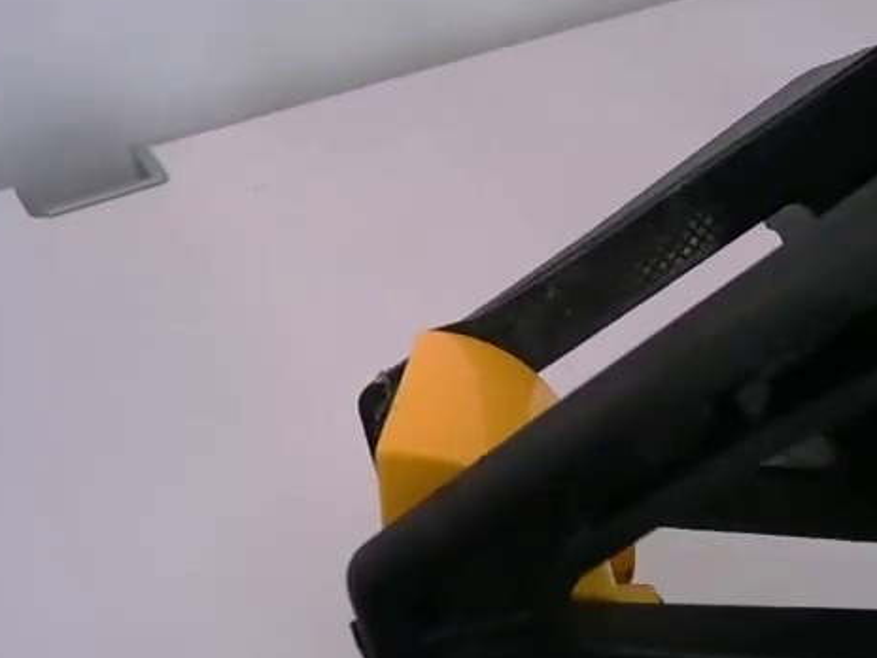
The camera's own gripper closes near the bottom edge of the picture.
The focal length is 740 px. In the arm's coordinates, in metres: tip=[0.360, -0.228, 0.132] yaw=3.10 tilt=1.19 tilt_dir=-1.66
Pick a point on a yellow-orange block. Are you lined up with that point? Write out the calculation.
Yellow-orange block: at (454, 409)
Where the gripper would land if lowered straight down: (537, 639)
Gap right in the image ≈ -0.012 m
Gap up in the image ≈ 0.009 m
Image right, in the arm's axes = (cos(yaw), sin(yaw)) = (cos(3.10), sin(3.10)) = (-0.999, 0.042)
Image up, in the arm's axes = (-sin(yaw), cos(yaw)) = (-0.042, -0.999)
Move = gap right × image right + gap up × image up = -0.012 × (-0.999, 0.042) + 0.009 × (-0.042, -0.999) = (0.012, -0.009) m
Target = tip + move = (0.360, -0.228) + (0.012, -0.009) = (0.372, -0.237) m
Distance to move = √(0.012² + (-0.009)²) = 0.015 m
Lined up (within 0.02 m)? 0.015 < 0.02, so yes
